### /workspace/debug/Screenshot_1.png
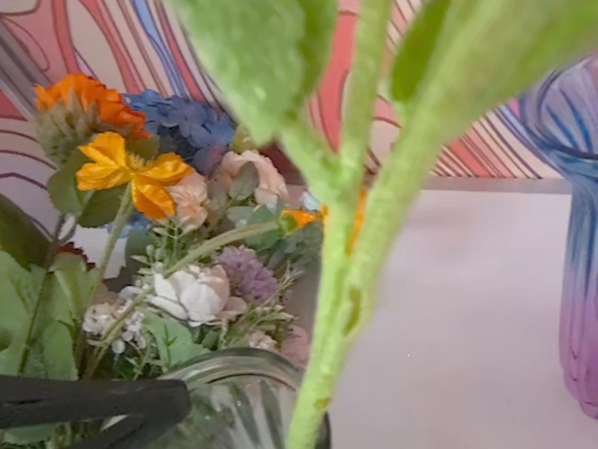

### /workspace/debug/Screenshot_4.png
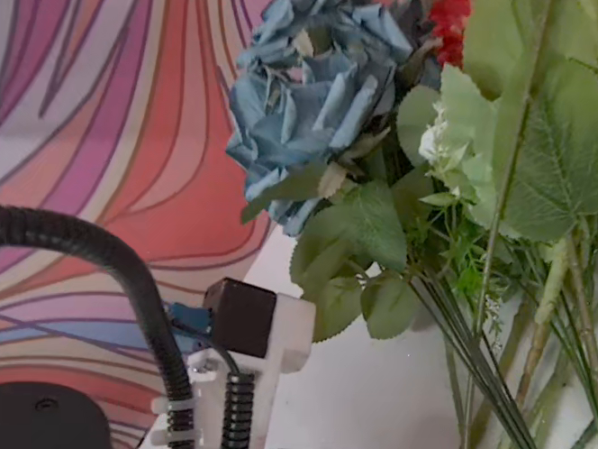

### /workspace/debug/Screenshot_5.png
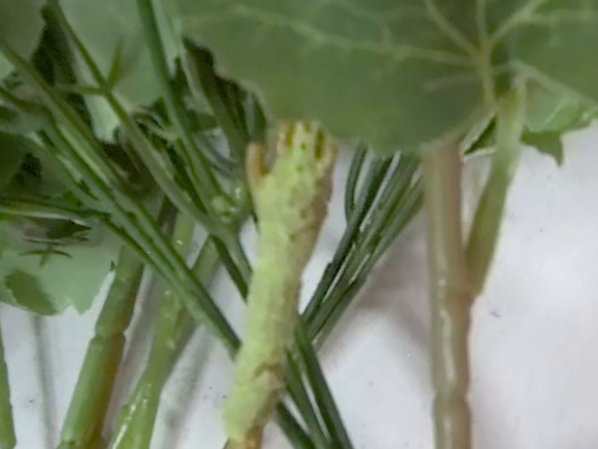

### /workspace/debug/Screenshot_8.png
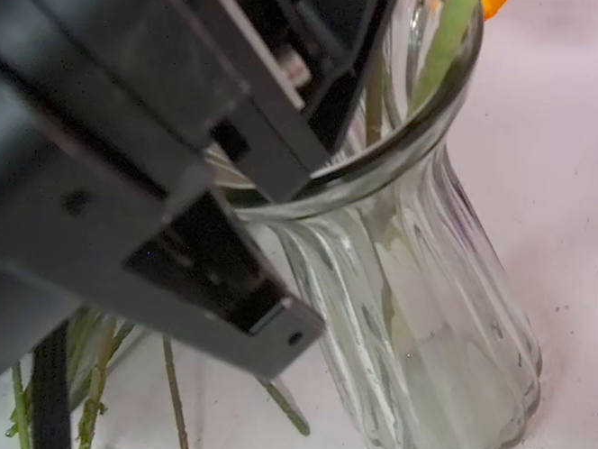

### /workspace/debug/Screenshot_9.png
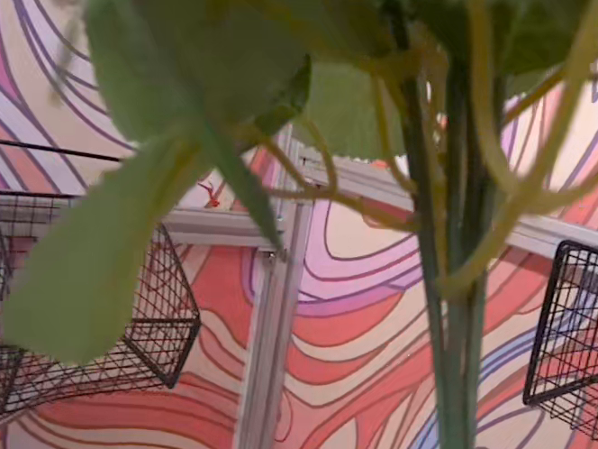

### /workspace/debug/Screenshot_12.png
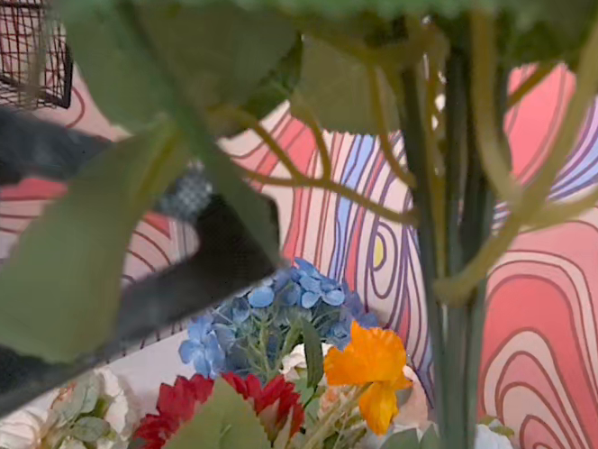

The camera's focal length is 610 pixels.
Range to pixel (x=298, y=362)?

0.499m

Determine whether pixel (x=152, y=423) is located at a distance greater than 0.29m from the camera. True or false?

true

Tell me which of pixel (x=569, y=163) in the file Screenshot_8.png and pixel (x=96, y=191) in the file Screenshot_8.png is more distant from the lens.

pixel (x=569, y=163) in the file Screenshot_8.png

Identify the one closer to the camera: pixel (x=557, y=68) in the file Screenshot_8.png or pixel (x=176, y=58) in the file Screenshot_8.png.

pixel (x=176, y=58) in the file Screenshot_8.png

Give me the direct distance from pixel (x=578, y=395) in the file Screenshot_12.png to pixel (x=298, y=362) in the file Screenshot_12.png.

0.251m

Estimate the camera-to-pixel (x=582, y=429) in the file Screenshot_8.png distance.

0.277m

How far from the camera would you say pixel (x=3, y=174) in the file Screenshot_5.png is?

0.165m

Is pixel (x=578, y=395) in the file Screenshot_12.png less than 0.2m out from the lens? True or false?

false

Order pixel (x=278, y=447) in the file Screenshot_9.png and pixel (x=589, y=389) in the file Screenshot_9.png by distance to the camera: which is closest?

pixel (x=589, y=389) in the file Screenshot_9.png

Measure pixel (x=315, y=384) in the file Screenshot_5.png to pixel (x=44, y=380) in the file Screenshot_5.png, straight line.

0.102m

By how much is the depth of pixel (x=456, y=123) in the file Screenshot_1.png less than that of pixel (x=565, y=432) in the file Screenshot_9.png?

0.377m

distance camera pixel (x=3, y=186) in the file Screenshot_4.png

0.532m

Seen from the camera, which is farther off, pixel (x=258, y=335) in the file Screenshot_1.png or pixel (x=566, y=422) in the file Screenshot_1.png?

pixel (x=258, y=335) in the file Screenshot_1.png

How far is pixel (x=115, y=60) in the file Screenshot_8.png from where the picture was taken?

0.065m

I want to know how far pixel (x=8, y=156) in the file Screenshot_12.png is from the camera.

0.144m

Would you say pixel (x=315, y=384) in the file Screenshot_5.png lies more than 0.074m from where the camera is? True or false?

true

